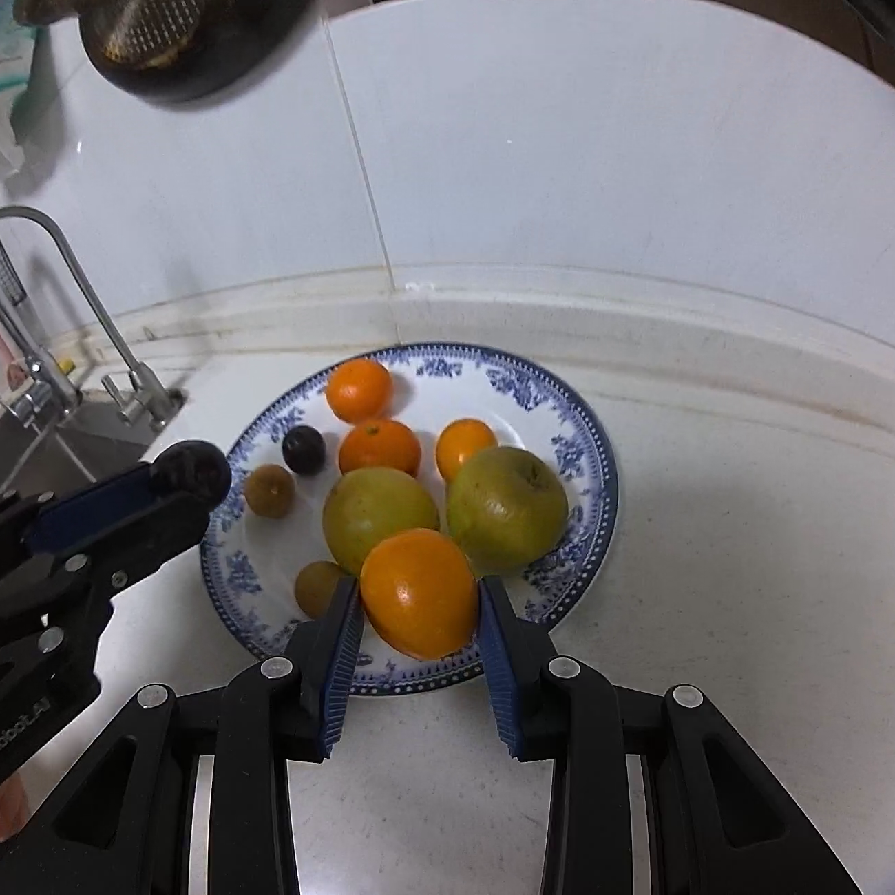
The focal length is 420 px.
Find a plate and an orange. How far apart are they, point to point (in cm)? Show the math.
Plate: at (253, 557), depth ≈ 20.1 cm
Orange: at (418, 588), depth ≈ 10.6 cm
Difference in the image plane ≈ 8.5 cm
Depth difference = 20.1 - 10.6 = 9.5 cm
Distance = √(difference in the image plane² + depth difference²) = √(8.5² + 9.5²) = 12.7 cm
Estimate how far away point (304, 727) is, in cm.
6.6
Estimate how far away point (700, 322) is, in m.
0.21
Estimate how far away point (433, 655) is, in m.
0.11
